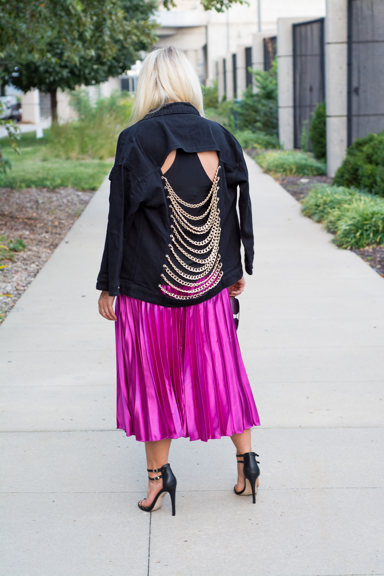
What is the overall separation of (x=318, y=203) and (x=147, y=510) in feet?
23.2

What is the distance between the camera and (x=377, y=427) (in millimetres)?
3594

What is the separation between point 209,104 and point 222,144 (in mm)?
36429

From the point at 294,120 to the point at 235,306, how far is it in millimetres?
14720

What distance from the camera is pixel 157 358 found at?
2674 mm

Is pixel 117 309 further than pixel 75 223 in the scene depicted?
No

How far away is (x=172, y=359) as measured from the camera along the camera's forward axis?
8.84ft

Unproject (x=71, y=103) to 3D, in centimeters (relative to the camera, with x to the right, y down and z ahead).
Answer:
(-389, -597, 2069)

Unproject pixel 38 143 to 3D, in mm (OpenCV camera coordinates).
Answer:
(-5410, -5064, 22469)

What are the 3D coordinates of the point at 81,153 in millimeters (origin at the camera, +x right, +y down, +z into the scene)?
(-2940, -3557, 16938)

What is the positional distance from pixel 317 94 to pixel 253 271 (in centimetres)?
955

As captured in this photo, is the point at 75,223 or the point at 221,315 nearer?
the point at 221,315

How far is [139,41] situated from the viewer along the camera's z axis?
21.7 metres

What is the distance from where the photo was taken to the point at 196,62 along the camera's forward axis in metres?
57.9

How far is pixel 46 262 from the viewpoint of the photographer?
733 centimetres

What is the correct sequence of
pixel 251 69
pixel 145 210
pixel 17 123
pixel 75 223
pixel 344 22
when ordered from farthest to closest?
pixel 17 123 > pixel 251 69 > pixel 344 22 > pixel 75 223 > pixel 145 210

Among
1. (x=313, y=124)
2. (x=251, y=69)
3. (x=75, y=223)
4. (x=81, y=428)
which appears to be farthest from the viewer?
(x=251, y=69)

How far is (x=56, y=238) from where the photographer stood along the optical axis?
8539 mm

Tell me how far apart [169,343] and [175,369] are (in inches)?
4.6

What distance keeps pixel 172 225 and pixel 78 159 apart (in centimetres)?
1479

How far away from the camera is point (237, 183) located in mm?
2764

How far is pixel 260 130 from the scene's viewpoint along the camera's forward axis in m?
19.1
